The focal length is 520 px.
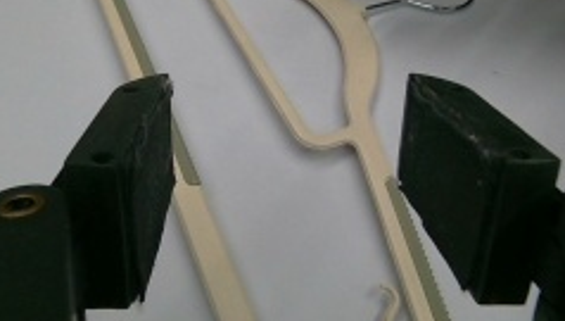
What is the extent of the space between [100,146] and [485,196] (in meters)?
0.061

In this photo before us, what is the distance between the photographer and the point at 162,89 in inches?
4.18

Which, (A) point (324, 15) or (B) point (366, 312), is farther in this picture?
(A) point (324, 15)

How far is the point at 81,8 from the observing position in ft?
0.898

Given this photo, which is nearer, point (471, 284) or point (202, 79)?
point (471, 284)

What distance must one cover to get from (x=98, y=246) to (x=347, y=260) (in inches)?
5.38

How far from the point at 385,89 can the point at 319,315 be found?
11.8cm

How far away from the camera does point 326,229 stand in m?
0.210

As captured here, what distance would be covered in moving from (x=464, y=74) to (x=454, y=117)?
0.190 metres

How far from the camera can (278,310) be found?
0.190 m

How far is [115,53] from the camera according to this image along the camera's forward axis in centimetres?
25.6

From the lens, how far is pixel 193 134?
0.231 m

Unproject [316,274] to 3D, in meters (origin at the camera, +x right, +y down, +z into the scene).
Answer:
(0.013, 0.043, 0.199)

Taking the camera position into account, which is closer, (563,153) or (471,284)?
(471,284)

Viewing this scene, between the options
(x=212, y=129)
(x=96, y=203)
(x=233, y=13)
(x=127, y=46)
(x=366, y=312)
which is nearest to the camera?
(x=96, y=203)

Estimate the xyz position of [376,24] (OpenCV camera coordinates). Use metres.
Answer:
(0.052, -0.075, 0.283)

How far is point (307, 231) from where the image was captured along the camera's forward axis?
209 millimetres

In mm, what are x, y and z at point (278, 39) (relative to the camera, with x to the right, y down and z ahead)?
(-2, -64, 270)

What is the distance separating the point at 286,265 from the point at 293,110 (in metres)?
0.075

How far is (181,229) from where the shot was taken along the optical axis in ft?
0.672

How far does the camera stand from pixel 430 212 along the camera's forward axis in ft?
0.325

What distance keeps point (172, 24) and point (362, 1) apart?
0.110 metres

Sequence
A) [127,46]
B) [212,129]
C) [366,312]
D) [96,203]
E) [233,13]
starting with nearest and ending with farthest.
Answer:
[96,203] < [366,312] < [212,129] < [127,46] < [233,13]
